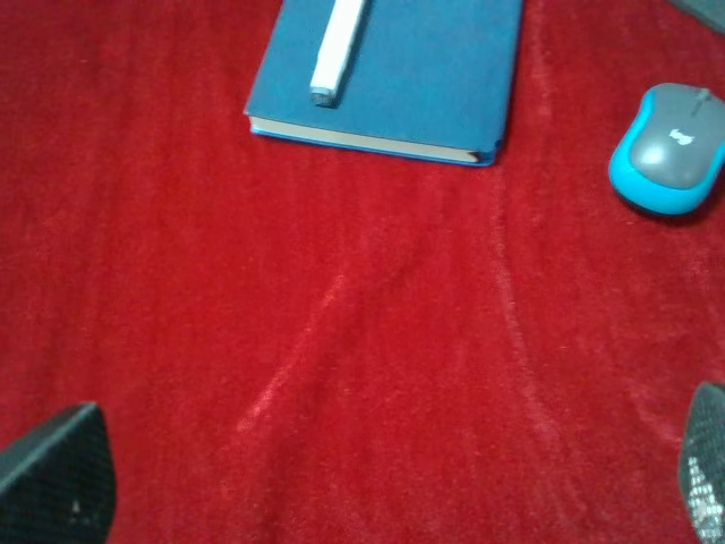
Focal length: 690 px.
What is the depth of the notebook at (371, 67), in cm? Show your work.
Physical span ≈ 15.7 cm
Edges: (265, 54), (510, 84)
Apparent span = sqrt((510 - 265)^2 + (84 - 54)^2) = 247 px
Depth = focal length * physical span / apparent span = 690 * 15.7 / 247 = 43.9 cm
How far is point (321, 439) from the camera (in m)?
0.349
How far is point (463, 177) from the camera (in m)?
0.419
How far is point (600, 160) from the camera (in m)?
0.421
